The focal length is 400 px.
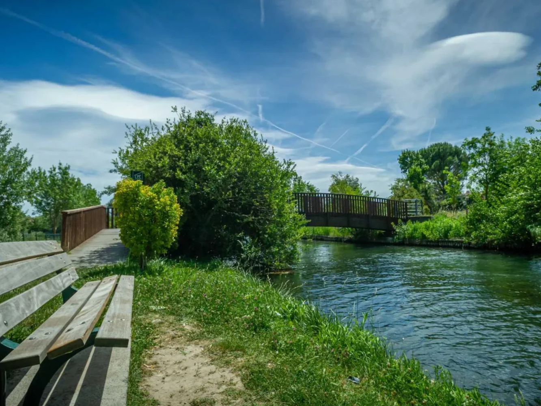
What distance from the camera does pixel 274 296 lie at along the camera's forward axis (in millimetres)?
6693

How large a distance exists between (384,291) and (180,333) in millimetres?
6610

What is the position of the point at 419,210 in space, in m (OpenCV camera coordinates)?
(10.35, 0.55, 27.72)

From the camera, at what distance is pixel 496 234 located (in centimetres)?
1768

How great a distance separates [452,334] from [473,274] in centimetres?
664

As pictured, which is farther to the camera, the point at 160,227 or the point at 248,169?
the point at 248,169

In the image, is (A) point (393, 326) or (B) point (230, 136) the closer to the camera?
(A) point (393, 326)

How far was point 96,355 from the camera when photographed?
3.52 m

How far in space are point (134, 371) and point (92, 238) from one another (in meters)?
15.5

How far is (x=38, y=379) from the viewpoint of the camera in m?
2.20

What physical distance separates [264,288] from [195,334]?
128 inches

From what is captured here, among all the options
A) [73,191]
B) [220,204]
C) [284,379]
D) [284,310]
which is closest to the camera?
[284,379]

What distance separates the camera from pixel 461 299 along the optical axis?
8.67 metres

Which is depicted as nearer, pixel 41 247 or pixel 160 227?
pixel 41 247

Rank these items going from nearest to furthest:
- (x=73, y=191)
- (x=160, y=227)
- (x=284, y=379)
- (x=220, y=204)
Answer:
(x=284, y=379) → (x=160, y=227) → (x=220, y=204) → (x=73, y=191)

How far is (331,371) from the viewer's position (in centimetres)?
358

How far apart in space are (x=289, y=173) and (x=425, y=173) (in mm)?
52242

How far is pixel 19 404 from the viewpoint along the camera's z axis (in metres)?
2.53

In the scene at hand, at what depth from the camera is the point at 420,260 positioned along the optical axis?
16.0 metres

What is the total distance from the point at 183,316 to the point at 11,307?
2825 mm

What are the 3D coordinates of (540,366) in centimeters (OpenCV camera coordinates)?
(338, 205, 493)

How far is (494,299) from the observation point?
8.69m

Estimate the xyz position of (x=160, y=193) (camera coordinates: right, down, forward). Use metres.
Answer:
(-2.39, -0.20, 8.83)
